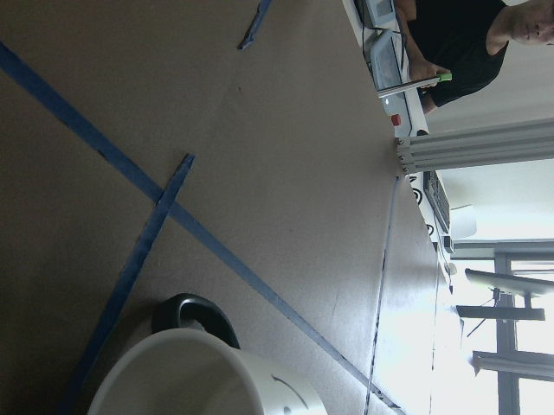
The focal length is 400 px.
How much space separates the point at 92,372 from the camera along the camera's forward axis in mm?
185

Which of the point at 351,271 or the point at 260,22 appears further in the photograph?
the point at 351,271

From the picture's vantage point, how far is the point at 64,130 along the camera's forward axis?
182mm

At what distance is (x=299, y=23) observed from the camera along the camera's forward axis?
398 mm

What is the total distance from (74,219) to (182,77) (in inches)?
4.52

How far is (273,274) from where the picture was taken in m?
0.329

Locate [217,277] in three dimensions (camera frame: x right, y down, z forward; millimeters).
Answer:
(-40, 45, 266)

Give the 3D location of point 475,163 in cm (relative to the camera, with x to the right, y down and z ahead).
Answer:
(31.5, -7.3, 63.9)

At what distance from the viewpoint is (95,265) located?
0.624 ft

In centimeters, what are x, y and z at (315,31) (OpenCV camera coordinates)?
(4.1, -19.2, 43.3)

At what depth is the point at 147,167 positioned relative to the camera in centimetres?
22.2

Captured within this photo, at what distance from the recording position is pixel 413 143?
67.8cm

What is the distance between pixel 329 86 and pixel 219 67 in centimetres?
20.5

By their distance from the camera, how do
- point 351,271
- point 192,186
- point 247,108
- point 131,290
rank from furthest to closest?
point 351,271
point 247,108
point 192,186
point 131,290

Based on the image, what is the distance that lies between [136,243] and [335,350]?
0.935 ft

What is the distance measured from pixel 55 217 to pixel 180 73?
120mm

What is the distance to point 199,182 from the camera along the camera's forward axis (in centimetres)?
25.8

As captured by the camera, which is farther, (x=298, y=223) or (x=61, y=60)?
(x=298, y=223)

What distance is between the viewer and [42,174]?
0.172 m

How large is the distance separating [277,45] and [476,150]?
1.369 ft

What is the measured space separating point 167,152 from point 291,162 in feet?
0.499

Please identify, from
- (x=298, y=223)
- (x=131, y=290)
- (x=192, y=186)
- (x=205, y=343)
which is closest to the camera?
(x=205, y=343)

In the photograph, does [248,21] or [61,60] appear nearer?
[61,60]
